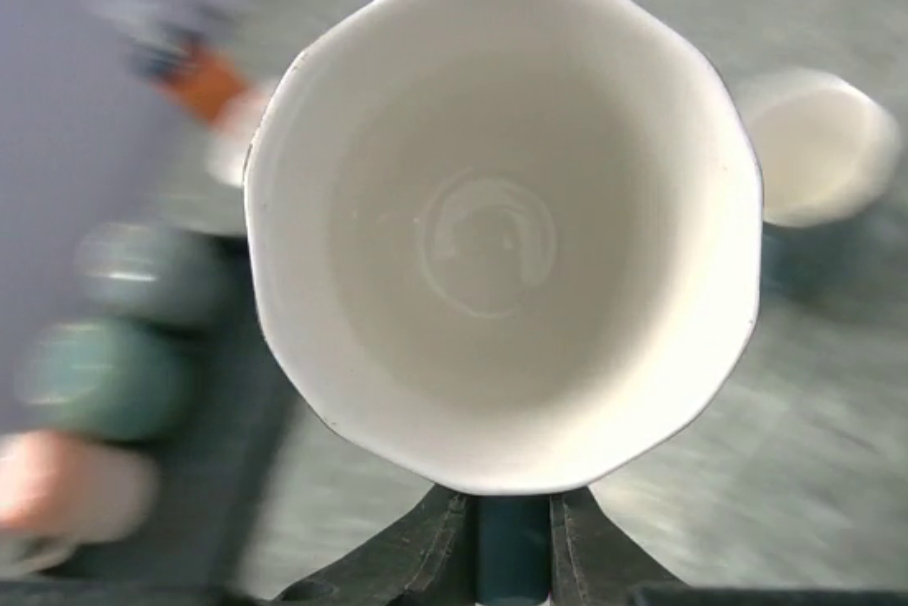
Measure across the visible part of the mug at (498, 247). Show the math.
True size ≈ 8.1 cm
Endpoints: (250, 247), (758, 247)
Apparent size = 758 - 250 = 508 px
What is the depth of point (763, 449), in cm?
38.6
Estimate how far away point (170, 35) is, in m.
0.52
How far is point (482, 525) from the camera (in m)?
0.12
